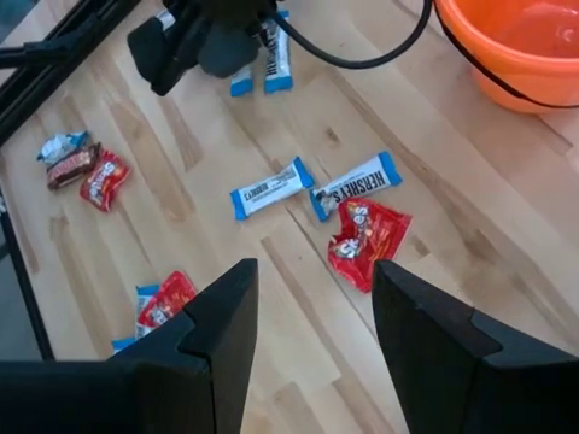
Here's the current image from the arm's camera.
Let me know the depth of pixel (256, 211).
[A] 12cm
[B] 42cm
[C] 22cm
[B] 42cm
What distance is there between pixel (58, 277) and pixel (138, 263)?
[A] 25cm
[B] 84cm
[C] 14cm
[D] 46cm
[C] 14cm
Out of pixel (442, 93) and pixel (139, 82), which is closer in?
[A] pixel (442, 93)
[B] pixel (139, 82)
[A] pixel (442, 93)
Could you estimate how far pixel (58, 277) is from the camera?
[A] 52cm
[B] 30cm
[A] 52cm
Range to pixel (138, 263)?
[A] 48cm
[B] 119cm
[C] 75cm
[A] 48cm
Of the two, pixel (238, 158) and pixel (522, 40), which one is farther back?
[A] pixel (522, 40)
[B] pixel (238, 158)
[B] pixel (238, 158)
